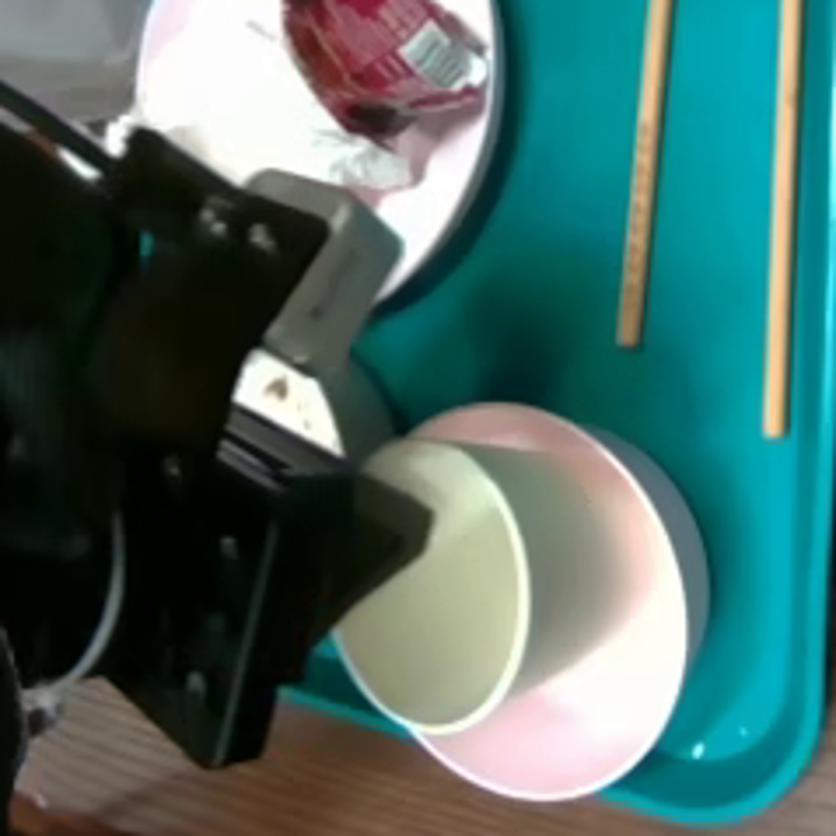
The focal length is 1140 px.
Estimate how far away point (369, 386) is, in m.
0.423
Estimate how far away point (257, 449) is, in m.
0.258
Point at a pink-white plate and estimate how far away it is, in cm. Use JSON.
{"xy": [575, 729], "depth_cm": 34.8}
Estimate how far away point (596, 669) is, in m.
0.340
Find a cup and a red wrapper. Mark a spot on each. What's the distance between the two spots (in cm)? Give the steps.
Cup: at (491, 613), depth ≈ 29.6 cm
Red wrapper: at (390, 54), depth ≈ 41.5 cm
Gap across the image ≈ 17.2 cm
Depth gap = 41.5 - 29.6 = 11.9 cm
Distance = sqrt(gap across the image^2 + depth gap^2) = sqrt(17.2^2 + 11.9^2) = 20.9 cm
